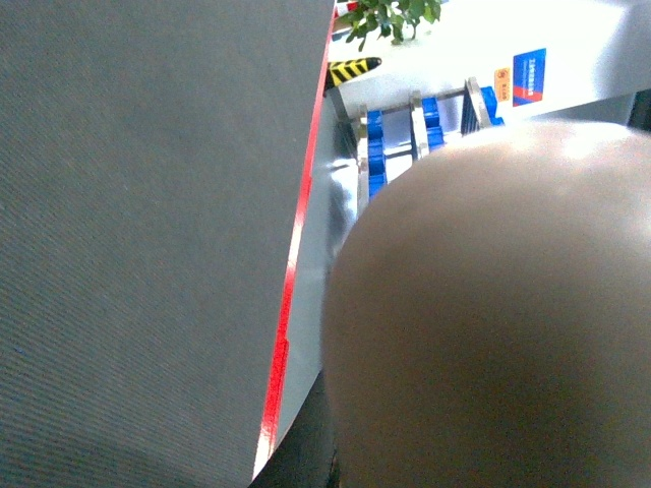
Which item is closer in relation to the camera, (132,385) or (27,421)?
(27,421)

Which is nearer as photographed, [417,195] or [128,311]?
[417,195]

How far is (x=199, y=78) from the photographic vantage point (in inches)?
13.54

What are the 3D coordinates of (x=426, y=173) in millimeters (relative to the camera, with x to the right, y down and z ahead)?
(16, -14, 71)

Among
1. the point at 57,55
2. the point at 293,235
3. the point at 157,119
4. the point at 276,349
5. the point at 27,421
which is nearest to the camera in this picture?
the point at 27,421

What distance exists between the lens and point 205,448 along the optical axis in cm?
26.0

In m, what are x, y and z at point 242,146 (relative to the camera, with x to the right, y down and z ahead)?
(-0.090, -0.104, 0.397)

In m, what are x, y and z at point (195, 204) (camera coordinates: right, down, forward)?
(-0.102, -0.036, 0.299)

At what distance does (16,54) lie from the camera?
19.2 centimetres

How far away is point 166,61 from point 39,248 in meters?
0.185

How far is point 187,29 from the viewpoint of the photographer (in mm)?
342

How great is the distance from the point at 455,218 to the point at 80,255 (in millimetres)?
200

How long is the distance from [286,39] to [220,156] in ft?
1.137

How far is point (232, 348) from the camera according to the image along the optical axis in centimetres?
30.8

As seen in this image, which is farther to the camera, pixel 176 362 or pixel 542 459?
pixel 176 362

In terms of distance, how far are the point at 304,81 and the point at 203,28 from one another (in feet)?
0.984

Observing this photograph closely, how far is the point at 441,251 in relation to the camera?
0.197ft

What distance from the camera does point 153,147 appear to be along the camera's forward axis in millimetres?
267

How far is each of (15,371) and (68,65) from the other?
15.9 centimetres

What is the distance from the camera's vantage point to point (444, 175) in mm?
67

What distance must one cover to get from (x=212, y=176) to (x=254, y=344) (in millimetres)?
143

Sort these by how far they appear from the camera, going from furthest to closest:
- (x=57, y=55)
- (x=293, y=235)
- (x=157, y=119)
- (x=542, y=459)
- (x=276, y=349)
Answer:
(x=293, y=235), (x=276, y=349), (x=157, y=119), (x=57, y=55), (x=542, y=459)

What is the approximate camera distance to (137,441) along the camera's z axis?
0.696 ft
